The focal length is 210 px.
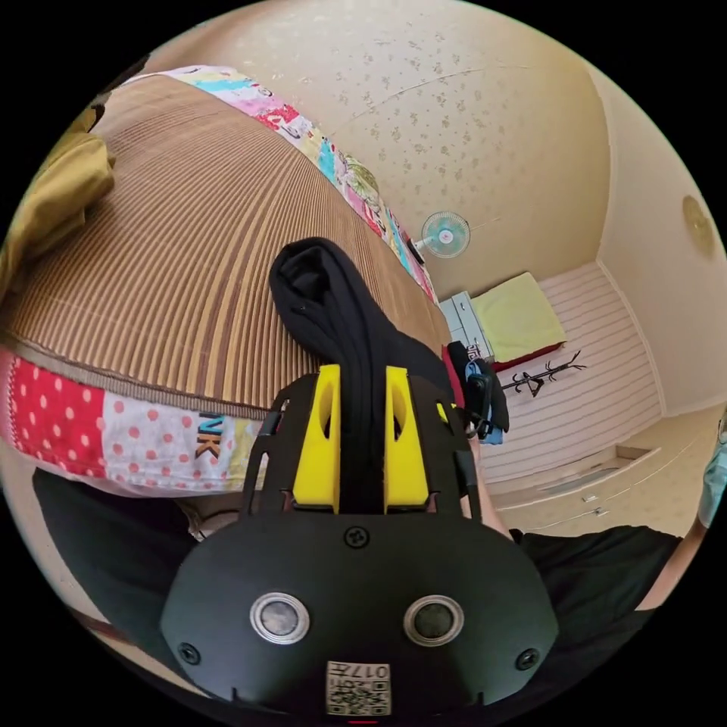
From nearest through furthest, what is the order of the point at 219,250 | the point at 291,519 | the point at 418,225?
the point at 291,519
the point at 219,250
the point at 418,225

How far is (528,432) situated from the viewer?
228.9 cm

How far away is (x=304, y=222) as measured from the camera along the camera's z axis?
44.2 centimetres

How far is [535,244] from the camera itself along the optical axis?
1.777m

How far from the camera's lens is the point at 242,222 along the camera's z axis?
11.27 inches

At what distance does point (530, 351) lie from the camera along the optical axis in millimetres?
2051

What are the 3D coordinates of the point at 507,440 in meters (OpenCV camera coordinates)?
(1.918, 0.933, 2.447)

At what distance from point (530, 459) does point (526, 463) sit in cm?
7.5

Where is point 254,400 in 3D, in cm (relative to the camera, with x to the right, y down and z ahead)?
(-13.5, 3.5, 23.5)

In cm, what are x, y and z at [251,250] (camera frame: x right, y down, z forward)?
(-19.3, -20.2, 29.3)

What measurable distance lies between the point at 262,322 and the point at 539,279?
139.13 inches

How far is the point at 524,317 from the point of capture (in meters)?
2.111

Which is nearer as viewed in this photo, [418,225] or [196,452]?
[196,452]

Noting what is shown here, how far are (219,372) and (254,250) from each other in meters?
0.225

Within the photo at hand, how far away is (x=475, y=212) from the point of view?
5.000 ft

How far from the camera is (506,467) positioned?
7.931ft

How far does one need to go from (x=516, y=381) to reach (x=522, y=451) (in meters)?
0.988

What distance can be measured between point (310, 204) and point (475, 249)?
2.135 m

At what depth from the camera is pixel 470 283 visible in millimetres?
2394

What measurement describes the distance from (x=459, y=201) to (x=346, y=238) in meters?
1.618

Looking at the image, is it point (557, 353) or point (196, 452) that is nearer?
point (196, 452)

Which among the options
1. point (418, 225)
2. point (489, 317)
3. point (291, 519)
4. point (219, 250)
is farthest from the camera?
point (489, 317)

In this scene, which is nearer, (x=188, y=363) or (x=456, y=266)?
(x=188, y=363)
